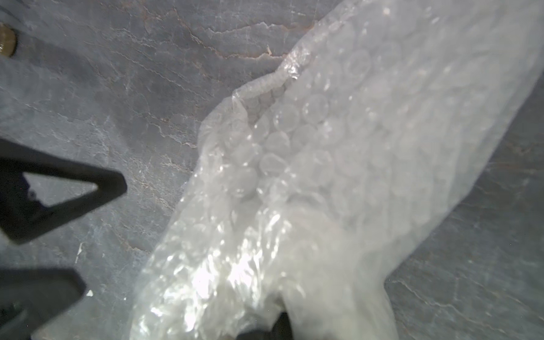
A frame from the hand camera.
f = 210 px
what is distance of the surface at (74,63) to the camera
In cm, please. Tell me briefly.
The surface at (74,63) appears at a camera distance of 22.6 cm.

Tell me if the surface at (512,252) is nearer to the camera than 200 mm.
Yes.

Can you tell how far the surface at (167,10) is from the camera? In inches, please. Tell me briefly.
The range from the camera to the surface at (167,10) is 7.2 in.

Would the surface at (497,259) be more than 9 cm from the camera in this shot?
Yes.

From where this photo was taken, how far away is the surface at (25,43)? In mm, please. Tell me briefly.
From where the picture was taken, the surface at (25,43) is about 256 mm away.

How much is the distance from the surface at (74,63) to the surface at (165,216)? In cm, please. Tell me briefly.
A string stretched from the surface at (74,63) to the surface at (165,216) would measure 20.0 cm.

